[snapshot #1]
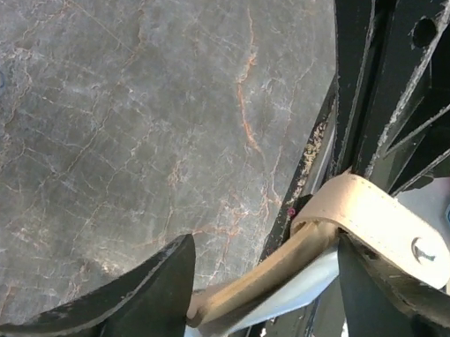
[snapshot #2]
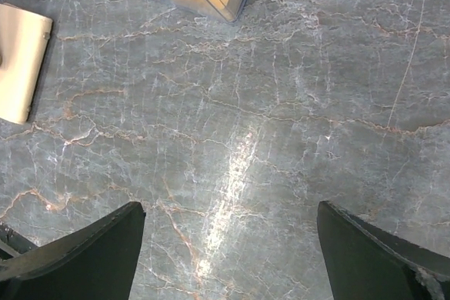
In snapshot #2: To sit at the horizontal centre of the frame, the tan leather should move right.
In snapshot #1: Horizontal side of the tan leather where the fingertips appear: left
